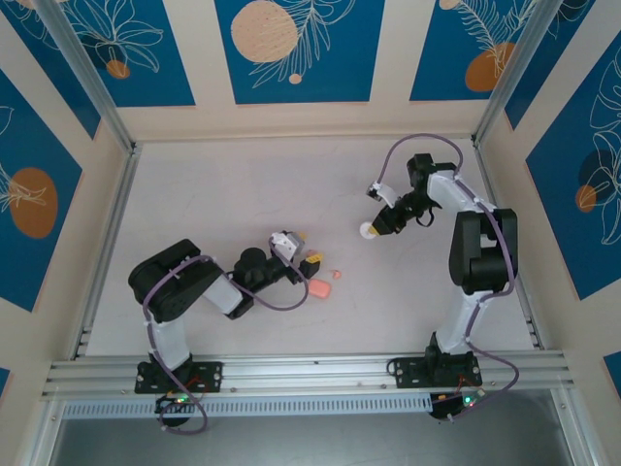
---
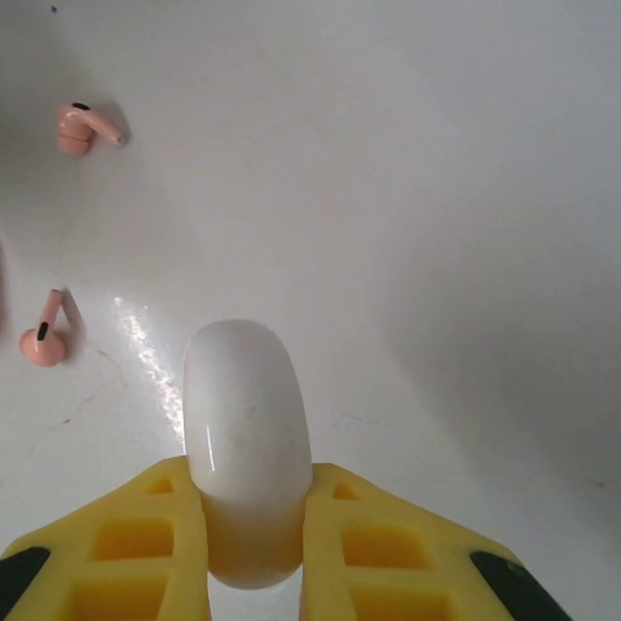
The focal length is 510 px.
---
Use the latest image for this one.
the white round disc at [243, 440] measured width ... 2.0 cm
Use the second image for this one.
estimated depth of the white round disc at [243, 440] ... 7.6 cm
